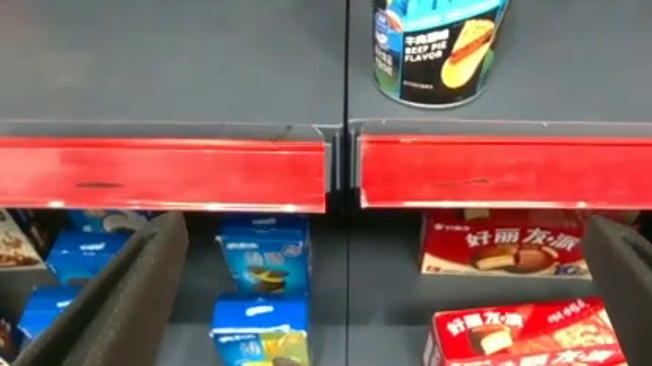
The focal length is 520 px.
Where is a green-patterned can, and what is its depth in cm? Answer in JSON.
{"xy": [442, 0], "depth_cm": 23.8}
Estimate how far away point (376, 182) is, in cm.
28.1
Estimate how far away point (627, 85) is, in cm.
29.1
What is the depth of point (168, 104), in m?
0.286
